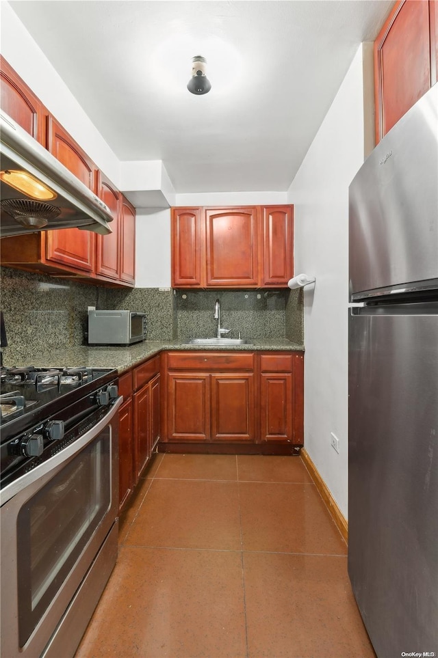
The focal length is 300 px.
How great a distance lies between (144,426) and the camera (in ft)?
6.81

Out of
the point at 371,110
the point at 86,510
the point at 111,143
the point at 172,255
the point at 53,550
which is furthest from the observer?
the point at 172,255

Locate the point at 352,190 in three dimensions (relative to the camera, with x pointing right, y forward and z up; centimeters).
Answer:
(49, 111, 51)

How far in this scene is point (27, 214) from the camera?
3.72 feet

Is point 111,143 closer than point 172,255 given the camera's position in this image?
Yes

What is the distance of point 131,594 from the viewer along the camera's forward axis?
1.25 meters

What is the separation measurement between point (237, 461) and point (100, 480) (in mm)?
1436

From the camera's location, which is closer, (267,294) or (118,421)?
(118,421)

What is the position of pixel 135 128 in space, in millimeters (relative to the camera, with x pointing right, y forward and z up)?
(-567, 2033, 1357)

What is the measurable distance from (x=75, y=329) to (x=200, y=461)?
1.44 metres

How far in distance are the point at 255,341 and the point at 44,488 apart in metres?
2.36

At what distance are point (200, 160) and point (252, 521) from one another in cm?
259

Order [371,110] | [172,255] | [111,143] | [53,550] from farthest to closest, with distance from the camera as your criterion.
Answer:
1. [172,255]
2. [111,143]
3. [371,110]
4. [53,550]

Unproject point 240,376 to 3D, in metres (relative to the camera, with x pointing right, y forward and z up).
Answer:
(0.18, 2.56, -0.40)

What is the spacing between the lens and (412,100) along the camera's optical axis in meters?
1.08

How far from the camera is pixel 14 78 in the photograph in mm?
1215

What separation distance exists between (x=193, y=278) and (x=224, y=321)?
0.58 metres

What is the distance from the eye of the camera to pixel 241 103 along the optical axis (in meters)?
1.78

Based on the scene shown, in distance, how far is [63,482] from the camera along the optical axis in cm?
97

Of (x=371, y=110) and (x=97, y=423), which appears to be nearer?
(x=97, y=423)

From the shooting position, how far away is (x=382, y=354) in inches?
34.8

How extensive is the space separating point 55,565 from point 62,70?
2.16m

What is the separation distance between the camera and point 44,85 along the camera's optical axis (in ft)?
4.80
